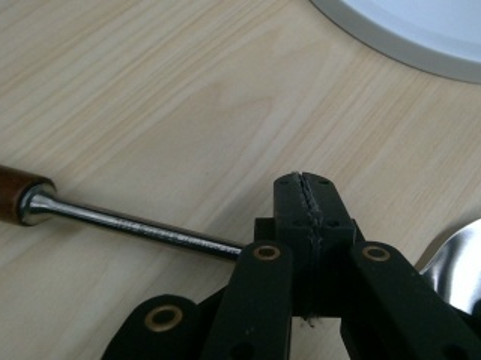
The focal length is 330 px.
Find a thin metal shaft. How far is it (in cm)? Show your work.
Position in the image: (42, 206)
Opposite edges: (21, 201), (203, 234)
Size in pixels = √((203 − 21)² + (234 − 201)²) = 185 px
Physical size ≈ 6.0 cm
Depth = focal length × physical size ÷ size in pixels = 330 × 6.0 ÷ 185 = 10.7 cm
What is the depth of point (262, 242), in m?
0.07
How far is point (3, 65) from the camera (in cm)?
13.7
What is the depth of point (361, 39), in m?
0.15
